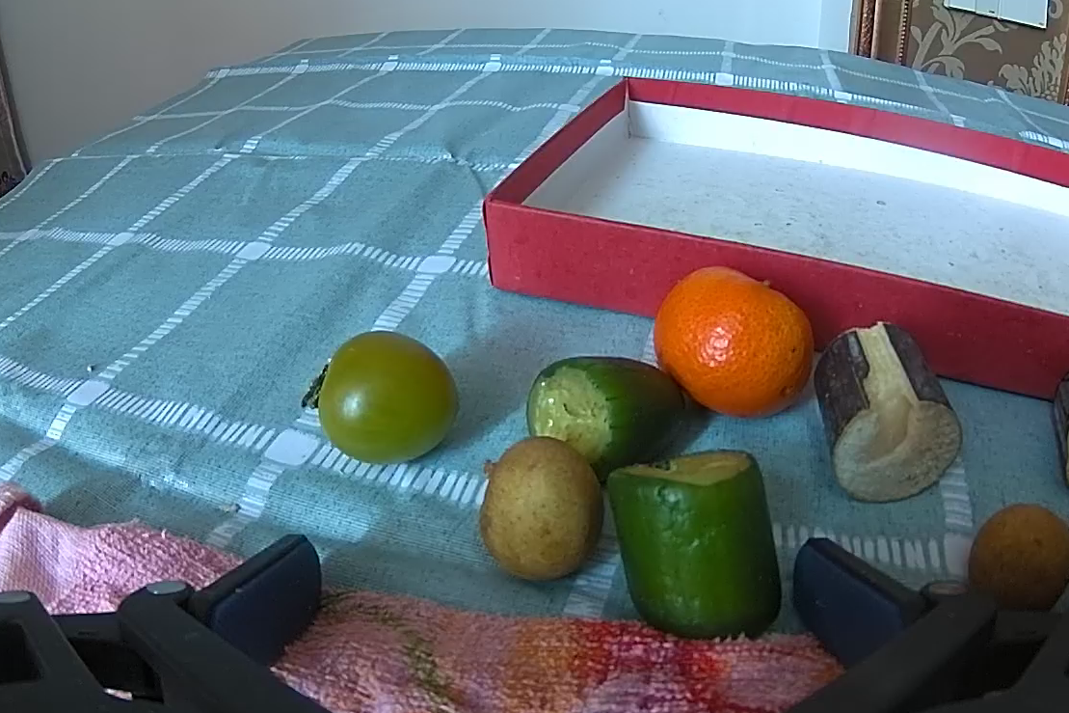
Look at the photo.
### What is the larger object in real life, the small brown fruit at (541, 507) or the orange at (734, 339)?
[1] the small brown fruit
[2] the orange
2

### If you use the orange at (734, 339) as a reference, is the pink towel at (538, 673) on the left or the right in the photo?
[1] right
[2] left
2

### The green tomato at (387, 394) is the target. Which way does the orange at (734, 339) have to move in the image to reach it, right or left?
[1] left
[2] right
1

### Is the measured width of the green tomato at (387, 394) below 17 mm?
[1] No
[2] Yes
1

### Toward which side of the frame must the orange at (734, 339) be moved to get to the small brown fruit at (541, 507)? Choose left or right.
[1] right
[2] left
2

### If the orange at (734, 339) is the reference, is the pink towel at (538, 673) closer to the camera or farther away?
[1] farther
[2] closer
2

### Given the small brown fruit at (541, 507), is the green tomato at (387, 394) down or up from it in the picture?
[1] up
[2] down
1

